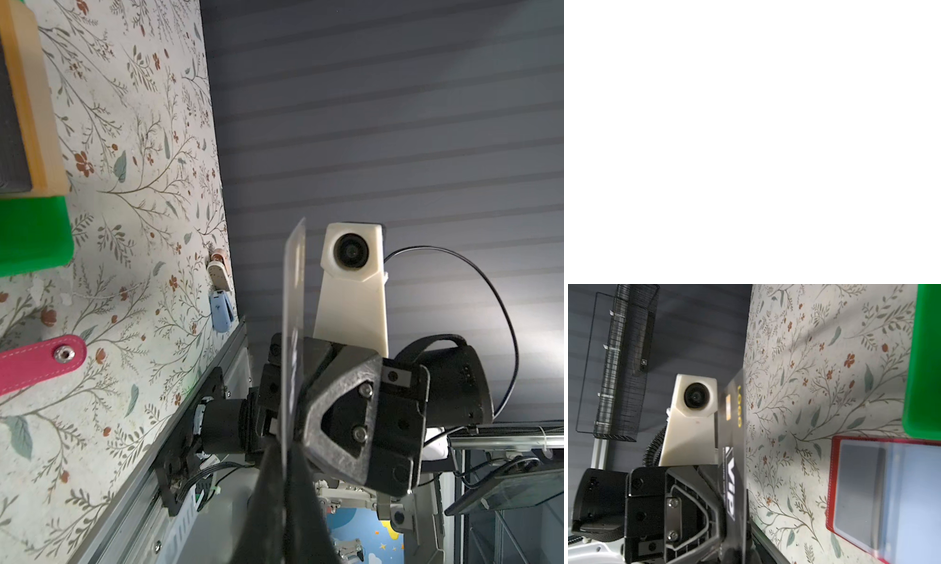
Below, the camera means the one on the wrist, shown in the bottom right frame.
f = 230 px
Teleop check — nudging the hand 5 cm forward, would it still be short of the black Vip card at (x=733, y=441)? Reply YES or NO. NO.
